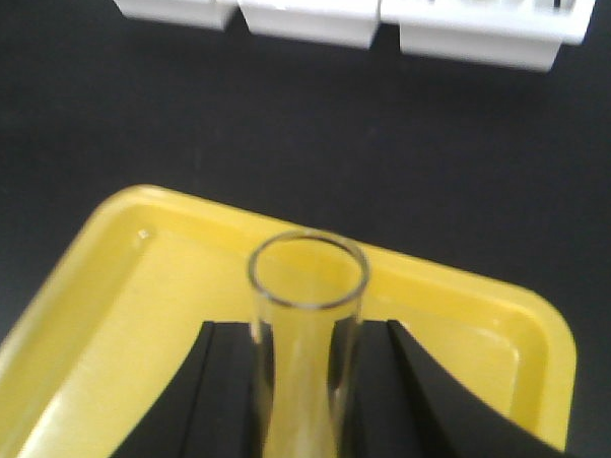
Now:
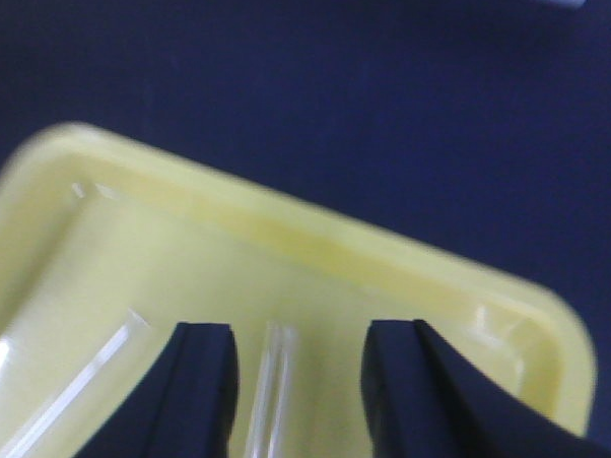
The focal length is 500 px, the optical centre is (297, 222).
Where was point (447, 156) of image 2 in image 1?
[445, 186]
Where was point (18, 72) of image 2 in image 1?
[89, 144]
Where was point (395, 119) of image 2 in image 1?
[399, 158]
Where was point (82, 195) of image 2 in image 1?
[146, 237]
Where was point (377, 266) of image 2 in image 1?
[388, 279]
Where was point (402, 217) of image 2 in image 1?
[410, 239]
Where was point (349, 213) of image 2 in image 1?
[365, 239]
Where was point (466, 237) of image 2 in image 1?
[465, 252]
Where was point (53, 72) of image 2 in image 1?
[117, 142]
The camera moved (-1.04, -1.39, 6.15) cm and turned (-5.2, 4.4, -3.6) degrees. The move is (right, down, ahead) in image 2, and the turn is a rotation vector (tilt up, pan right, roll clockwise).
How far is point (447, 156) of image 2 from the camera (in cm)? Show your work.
In image 1: (445, 186)
Lens distortion: small
With the camera's turn undone = (445, 186) rotated by (5.2, -4.4, 3.6) degrees = (409, 149)
Disparity in x = 409 - 447 = -38 px
Pixels from centre = 409 - 297 = 112 px
Depth = (focal length * move right - pixels from centre * move ahead) / disparity = (500 * (-1.04) - 112 * 6.15) / (-38) = (-520 - 688.8) / (-38) = -1208.8 / (-38) = 31.8 cm
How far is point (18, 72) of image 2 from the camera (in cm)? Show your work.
In image 1: (89, 144)
Lens distortion: small
With the camera's turn undone = (89, 144) rotated by (5.2, -4.4, 3.6) degrees = (45, 78)
Disparity in x = 45 - 18 = 27 px
Pixels from centre = 45 - 297 = -252 px
Depth = (focal length * move right - pixels from centre * move ahead) / disparity = (500 * (-1.04) - (-252) * 6.15) / 27 = (-520 - (-1549.8)) / 27 = 1029.8 / 27 = 38.1 cm
